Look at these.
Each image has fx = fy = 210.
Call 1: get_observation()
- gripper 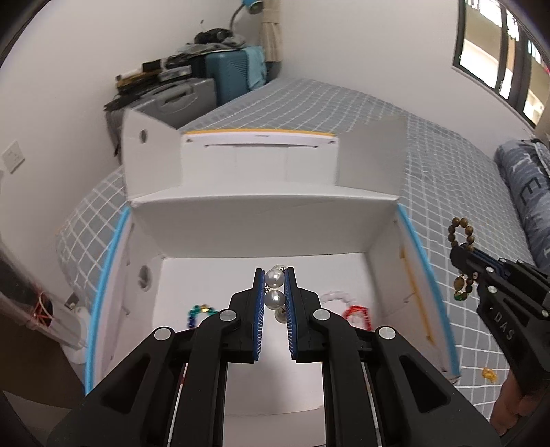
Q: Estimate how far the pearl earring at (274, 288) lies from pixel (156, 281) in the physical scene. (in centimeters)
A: 23 cm
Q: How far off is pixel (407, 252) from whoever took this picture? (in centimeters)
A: 22 cm
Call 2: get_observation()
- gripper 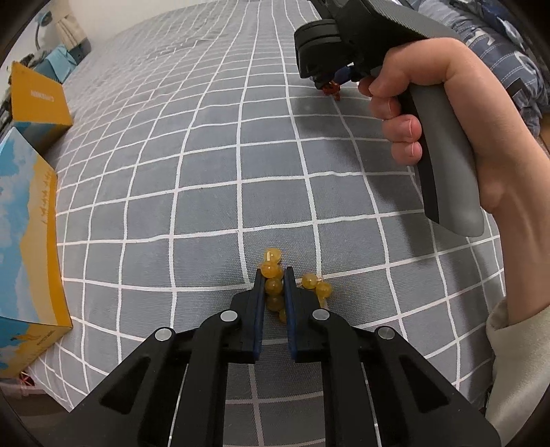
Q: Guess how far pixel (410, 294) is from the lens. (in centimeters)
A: 12 cm
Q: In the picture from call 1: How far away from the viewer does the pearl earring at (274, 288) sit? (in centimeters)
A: 12 cm
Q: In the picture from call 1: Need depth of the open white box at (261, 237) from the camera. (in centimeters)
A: 27 cm
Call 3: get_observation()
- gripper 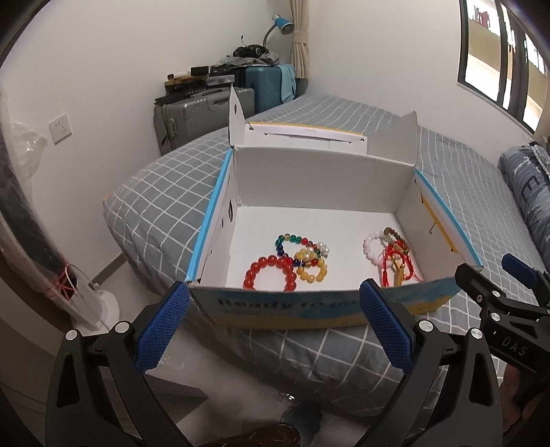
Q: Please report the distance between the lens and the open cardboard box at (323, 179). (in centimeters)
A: 35 cm
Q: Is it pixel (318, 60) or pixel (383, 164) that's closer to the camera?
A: Pixel (383, 164)
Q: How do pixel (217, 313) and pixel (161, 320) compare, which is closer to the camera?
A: Pixel (161, 320)
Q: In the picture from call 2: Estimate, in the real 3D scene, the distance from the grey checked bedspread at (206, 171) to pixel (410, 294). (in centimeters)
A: 18 cm
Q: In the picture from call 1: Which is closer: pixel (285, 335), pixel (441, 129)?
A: Pixel (285, 335)
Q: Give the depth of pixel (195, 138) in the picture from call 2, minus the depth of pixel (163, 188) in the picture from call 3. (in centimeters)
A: -25 cm
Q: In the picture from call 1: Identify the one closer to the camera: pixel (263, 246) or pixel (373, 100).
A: Pixel (263, 246)
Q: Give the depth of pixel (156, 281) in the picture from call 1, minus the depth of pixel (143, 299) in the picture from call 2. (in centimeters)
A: 14 cm
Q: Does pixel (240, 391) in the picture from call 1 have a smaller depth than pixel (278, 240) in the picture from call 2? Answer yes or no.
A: No
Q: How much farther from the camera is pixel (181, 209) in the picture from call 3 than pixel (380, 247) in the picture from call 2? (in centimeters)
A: 25 cm
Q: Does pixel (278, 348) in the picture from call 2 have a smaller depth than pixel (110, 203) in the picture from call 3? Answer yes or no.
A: Yes
